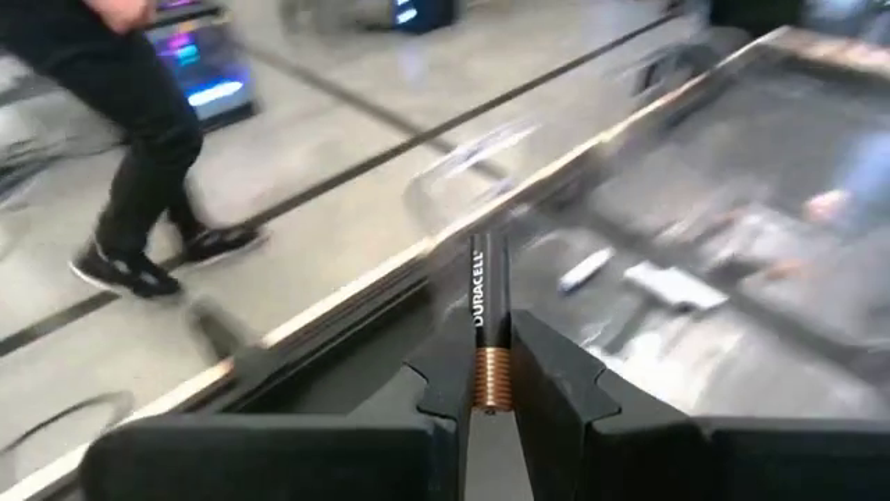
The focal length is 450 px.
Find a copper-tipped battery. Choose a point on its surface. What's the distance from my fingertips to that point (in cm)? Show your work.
Where the fingertips would meet: at (490, 333), depth ≈ 11.0 cm
Copper-tipped battery: at (490, 270), depth ≈ 10.1 cm
Ahead = object depth − fingertip depth = 10.1 − 11.0 = -0.9 cm
Right of the fingertips ≈ -0.1 cm
Down from the fingertips ≈ -1.6 cm
Straight-line distance = √(ahead² + right² + down²) = √((-0.9)² + (-0.1)² + (-1.6)²) = 1.8 cm
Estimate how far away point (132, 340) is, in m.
1.259
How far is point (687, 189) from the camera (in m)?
0.387
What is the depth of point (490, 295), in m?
0.098
